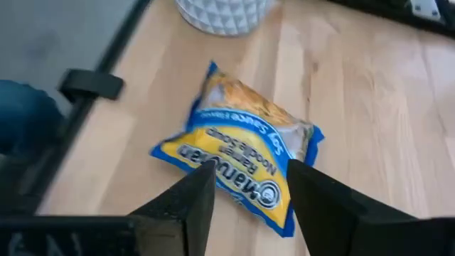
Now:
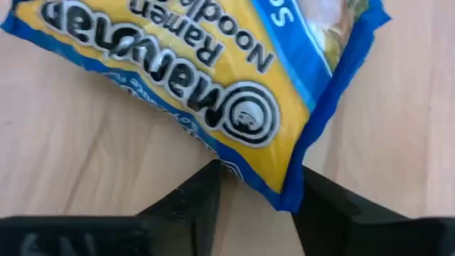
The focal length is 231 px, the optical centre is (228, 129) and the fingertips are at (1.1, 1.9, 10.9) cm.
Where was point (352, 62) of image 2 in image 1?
[310, 162]
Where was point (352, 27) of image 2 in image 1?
[307, 144]
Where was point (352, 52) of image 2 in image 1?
[309, 157]
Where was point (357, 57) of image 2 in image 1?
[311, 159]
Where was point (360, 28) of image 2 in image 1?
[311, 144]
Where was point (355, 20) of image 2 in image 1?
[308, 141]
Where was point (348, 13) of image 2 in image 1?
[305, 141]
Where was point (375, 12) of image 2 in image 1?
[316, 134]
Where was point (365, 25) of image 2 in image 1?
[313, 141]
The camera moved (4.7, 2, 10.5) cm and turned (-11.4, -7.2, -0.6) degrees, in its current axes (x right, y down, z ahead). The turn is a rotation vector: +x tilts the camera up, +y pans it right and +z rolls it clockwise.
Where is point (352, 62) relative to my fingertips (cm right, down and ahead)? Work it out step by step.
Match in image 1: (310, 162)
Lens distortion: small
With the camera's turn undone = (310, 162) rotated by (11.4, 7.2, 0.6) degrees = (343, 117)
Disparity in y = 117 - 62 = 55 px
Pixels from centre = 117 - 129 = -12 px
Depth = (focal length * move down - pixels from centre * move ahead) / disparity = (231 * 2 - (-12) * 10.5) / 55 = (462 - (-126)) / 55 = 588 / 55 = 10.7 cm
Right of the camera = (x - centre x) * depth / focal length = (352 - 228) * 10.7 / 231 = 5.7 cm
Down from the camera = (y - centre y) * depth / focal length = (62 - 129) * 10.7 / 231 = -3.1 cm
Offset = (right, down, depth) - fingertips = (5.7, -3.1, 10.7) - (1.1, 1.9, 10.9) = (4.6, -5.0, -0.2) cm
Between the fingers? no
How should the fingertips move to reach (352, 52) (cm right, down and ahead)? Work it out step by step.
Match in image 1: (309, 157)
Lens distortion: small
With the camera's turn undone = (309, 157) rotated by (11.4, 7.2, 0.6) degrees = (343, 112)
Disparity in y = 112 - 52 = 60 px
Pixels from centre = 112 - 129 = -17 px
Depth = (focal length * move down - pixels from centre * move ahead) / disparity = (231 * 2 - (-17) * 10.5) / 60 = (462 - (-178.5)) / 60 = 640.5 / 60 = 10.7 cm
Right of the camera = (x - centre x) * depth / focal length = (352 - 228) * 10.7 / 231 = 5.7 cm
Down from the camera = (y - centre y) * depth / focal length = (52 - 129) * 10.7 / 231 = -3.6 cm
Offset = (right, down, depth) - fingertips = (5.7, -3.6, 10.7) - (1.1, 1.9, 10.9) = (4.6, -5.5, -0.2) cm
Between the fingers? no
